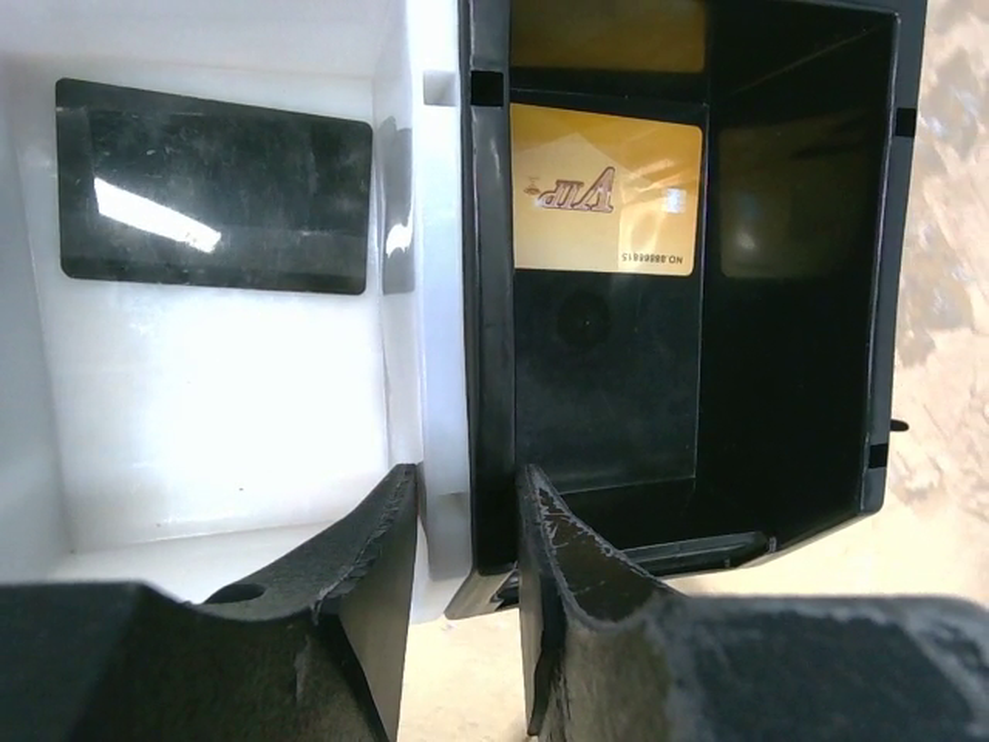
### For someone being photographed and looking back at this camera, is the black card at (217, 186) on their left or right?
right

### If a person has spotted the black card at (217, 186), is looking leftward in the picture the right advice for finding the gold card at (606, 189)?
no

